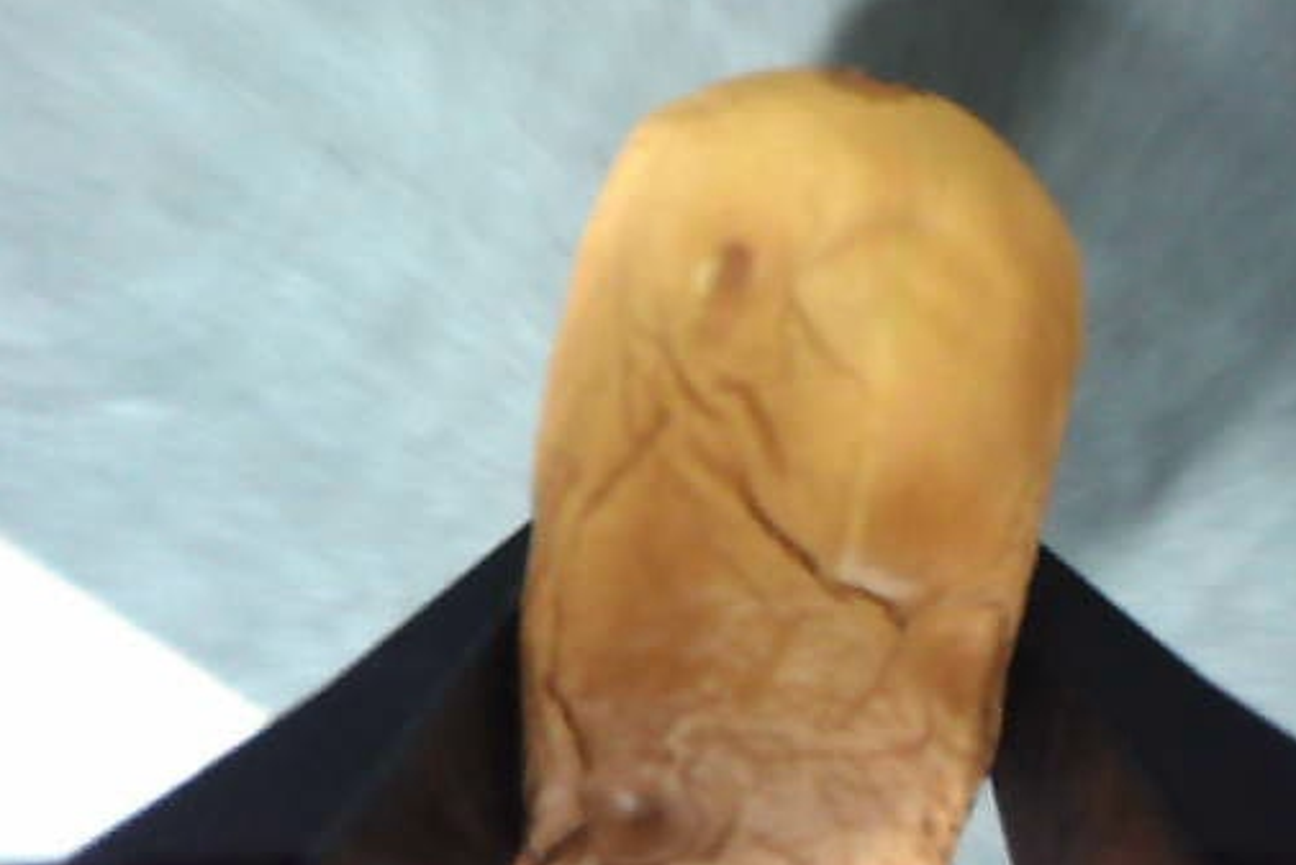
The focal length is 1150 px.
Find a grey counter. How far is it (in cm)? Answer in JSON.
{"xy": [221, 47], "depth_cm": 17.0}
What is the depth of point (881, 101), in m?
0.096
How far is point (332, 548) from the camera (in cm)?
19.4
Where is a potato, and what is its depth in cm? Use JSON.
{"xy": [796, 460], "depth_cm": 9.1}
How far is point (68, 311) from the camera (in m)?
0.193
